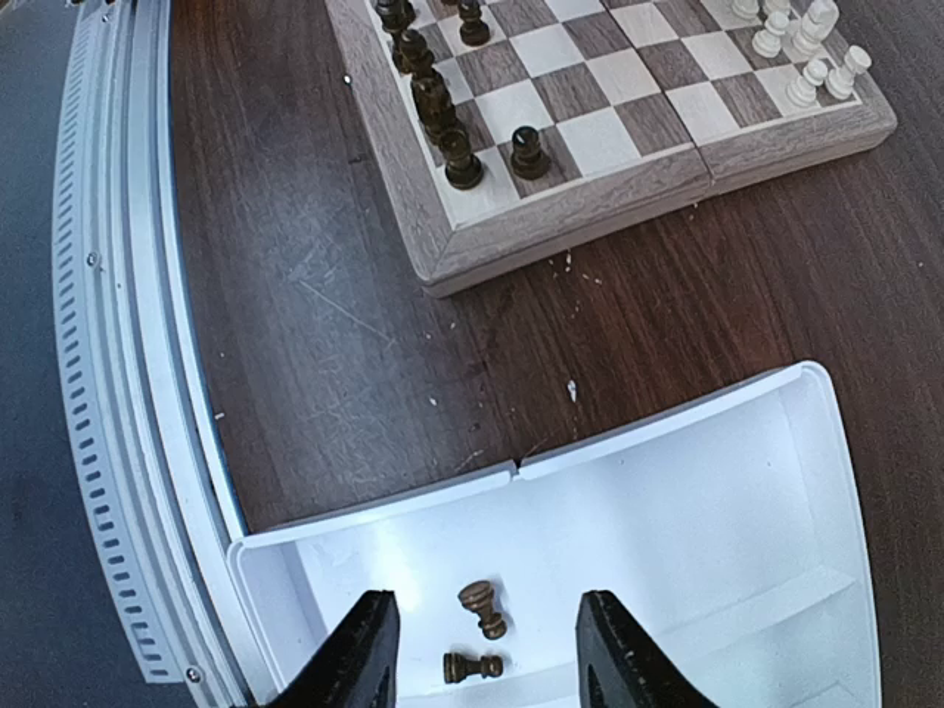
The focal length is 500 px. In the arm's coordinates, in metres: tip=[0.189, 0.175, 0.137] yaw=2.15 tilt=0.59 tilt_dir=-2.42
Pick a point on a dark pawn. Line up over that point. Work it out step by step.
Dark pawn: pixel (528, 158)
Spot straight below the gripper: (515, 518)
Gap right in the image ≈ 0.012 m
Gap up in the image ≈ 0.151 m
Image right, in the arm's axes = (cos(yaw), sin(yaw)) = (cos(2.15), sin(2.15)) = (-0.547, 0.837)
Image up, in the arm's axes = (-sin(yaw), cos(yaw)) = (-0.837, -0.547)
Move = gap right × image right + gap up × image up = 0.012 × (-0.547, 0.837) + 0.151 × (-0.837, -0.547) = (-0.133, -0.073) m
New position = tip + move = (0.189, 0.175) + (-0.133, -0.073) = (0.056, 0.102) m
Distance to move = √((-0.133)² + (-0.073)²) = 0.152 m
Lined up before the move (within 0.02 m)? 0.152 ≥ 0.02, so no
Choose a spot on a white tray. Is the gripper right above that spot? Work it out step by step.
White tray: pixel (710, 512)
Spot straight below the gripper: (515, 518)
Gap right in the image ≈ 0.089 m
Gap up in the image ≈ -0.002 m
Image right, in the arm's axes = (cos(yaw), sin(yaw)) = (cos(2.15), sin(2.15)) = (-0.547, 0.837)
Image up, in the arm's axes = (-sin(yaw), cos(yaw)) = (-0.837, -0.547)
Move = gap right × image right + gap up × image up = 0.089 × (-0.547, 0.837) + (-0.002) × (-0.837, -0.547) = (-0.047, 0.076) m
New position = tip + move = (0.189, 0.175) + (-0.047, 0.076) = (0.142, 0.251) m
Distance to move = √((-0.047)² + 0.076²) = 0.089 m
Lined up (within 0.02 m)? 0.089 ≥ 0.02, so no
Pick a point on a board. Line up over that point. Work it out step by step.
Board: pixel (651, 96)
Spot straight below the gripper: (515, 518)
Gap right in the image ≈ 0.074 m
Gap up in the image ≈ 0.193 m
Image right, in the arm's axes = (cos(yaw), sin(yaw)) = (cos(2.15), sin(2.15)) = (-0.547, 0.837)
Image up, in the arm's axes = (-sin(yaw), cos(yaw)) = (-0.837, -0.547)
Move = gap right × image right + gap up × image up = 0.074 × (-0.547, 0.837) + 0.193 × (-0.837, -0.547) = (-0.202, -0.044) m
New position = tip + move = (0.189, 0.175) + (-0.202, -0.044) = (-0.013, 0.131) m
Distance to move = √((-0.202)² + (-0.044)²) = 0.207 m
Lined up before the move (within 0.02 m)? 0.207 ≥ 0.02, so no
